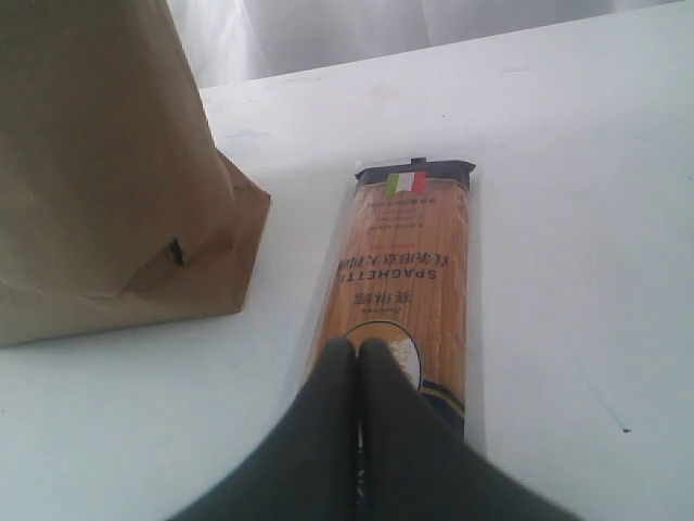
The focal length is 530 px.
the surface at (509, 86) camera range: 60.2 cm
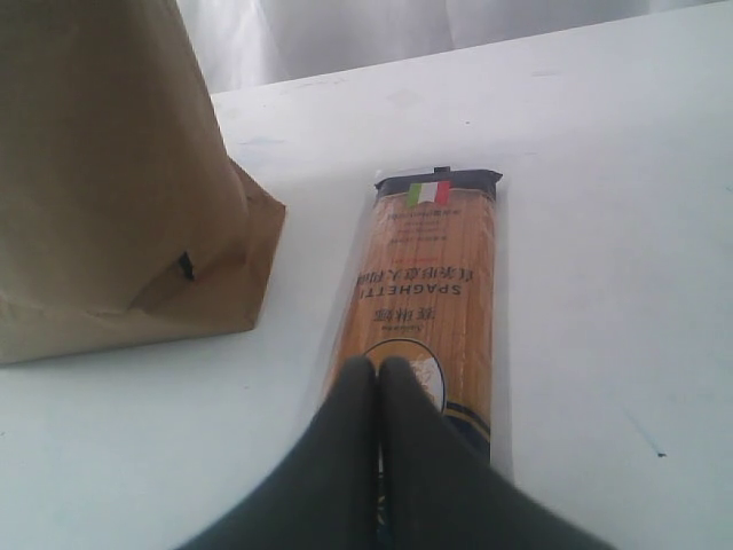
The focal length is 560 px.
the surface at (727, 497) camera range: 24.3 cm
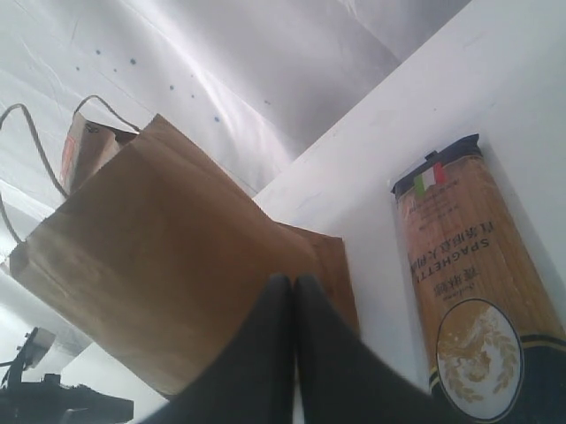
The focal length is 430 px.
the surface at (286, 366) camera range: 7.5 cm
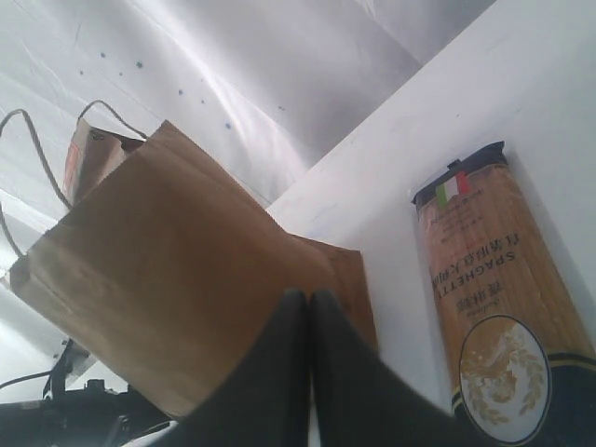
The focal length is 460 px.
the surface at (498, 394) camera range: 26.8 cm
